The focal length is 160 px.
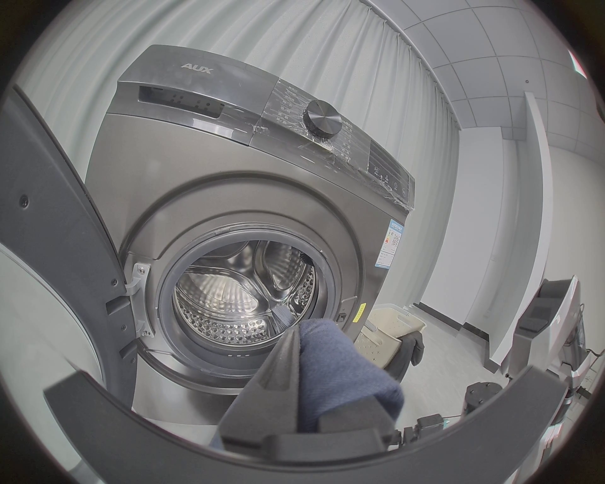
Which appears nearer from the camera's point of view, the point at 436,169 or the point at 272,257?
the point at 272,257

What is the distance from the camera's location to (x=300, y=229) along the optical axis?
0.258 meters

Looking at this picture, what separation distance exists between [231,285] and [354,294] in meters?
0.402

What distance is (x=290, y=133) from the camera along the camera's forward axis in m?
0.194

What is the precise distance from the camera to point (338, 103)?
29.19 inches

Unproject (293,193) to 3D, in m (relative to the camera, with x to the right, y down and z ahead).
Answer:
(-0.013, -0.071, 0.235)

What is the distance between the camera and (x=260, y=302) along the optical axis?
0.593m

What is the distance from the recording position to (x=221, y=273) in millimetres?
504

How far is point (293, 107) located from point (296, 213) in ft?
0.511

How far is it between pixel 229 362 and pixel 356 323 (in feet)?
1.033

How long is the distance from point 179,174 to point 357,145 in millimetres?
272

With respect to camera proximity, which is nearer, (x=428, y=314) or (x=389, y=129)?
(x=389, y=129)

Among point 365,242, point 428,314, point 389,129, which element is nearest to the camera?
point 365,242

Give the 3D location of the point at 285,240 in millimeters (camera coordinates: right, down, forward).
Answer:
(-25, -1, 243)

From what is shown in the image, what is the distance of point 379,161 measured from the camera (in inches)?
10.96

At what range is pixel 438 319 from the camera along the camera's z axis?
1669 mm

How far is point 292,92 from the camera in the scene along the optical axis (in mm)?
187

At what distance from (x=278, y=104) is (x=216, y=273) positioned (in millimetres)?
500

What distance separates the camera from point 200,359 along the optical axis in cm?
23.5

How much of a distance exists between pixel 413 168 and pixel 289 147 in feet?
4.770

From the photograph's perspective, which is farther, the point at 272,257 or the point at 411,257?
the point at 411,257

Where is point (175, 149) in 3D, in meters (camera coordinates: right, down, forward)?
(-0.152, -0.110, 0.149)

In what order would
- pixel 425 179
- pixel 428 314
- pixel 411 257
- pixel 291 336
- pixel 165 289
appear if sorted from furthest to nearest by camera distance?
pixel 428 314 > pixel 411 257 > pixel 425 179 > pixel 165 289 > pixel 291 336
